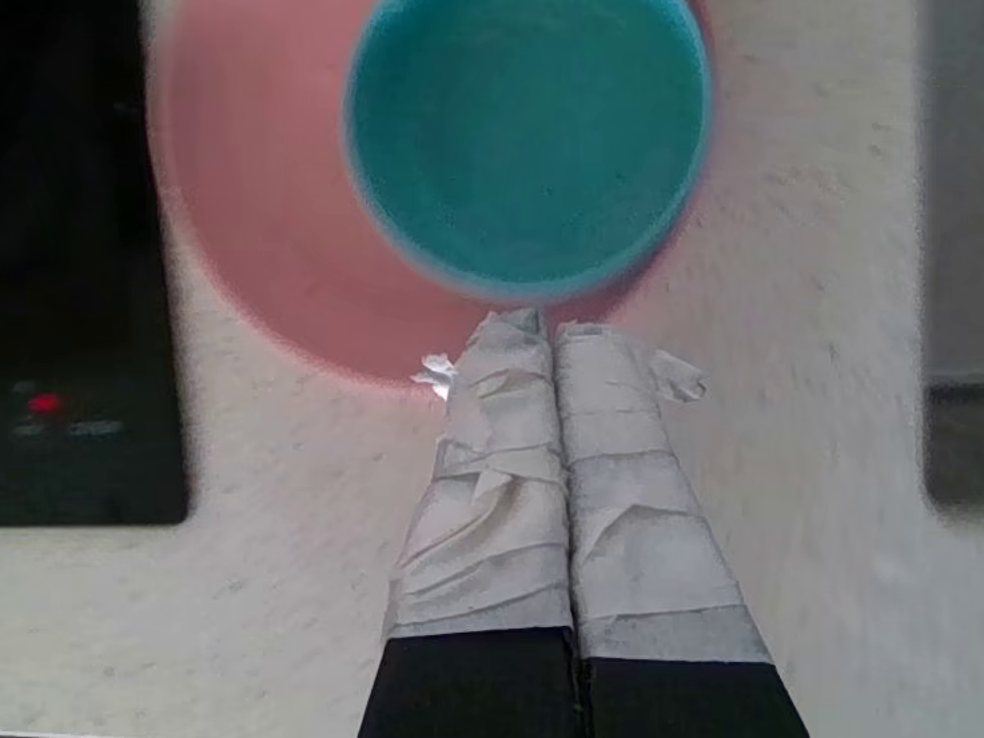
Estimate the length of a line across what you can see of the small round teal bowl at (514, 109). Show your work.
Real size: about 11.8 cm
Opposite edges: (345, 109), (709, 109)
Size in the image = 709 - 345 = 364 px
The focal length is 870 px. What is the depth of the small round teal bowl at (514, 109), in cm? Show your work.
Depth = focal length * real size / size in the image = 870 * 11.8 / 364 = 28.2 cm
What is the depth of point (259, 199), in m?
0.331
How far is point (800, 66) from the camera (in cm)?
30.2
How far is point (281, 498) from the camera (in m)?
0.363
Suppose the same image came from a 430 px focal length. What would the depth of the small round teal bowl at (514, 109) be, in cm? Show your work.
Depth = focal length * real size / size in the image = 430 * 11.8 / 364 = 13.9 cm
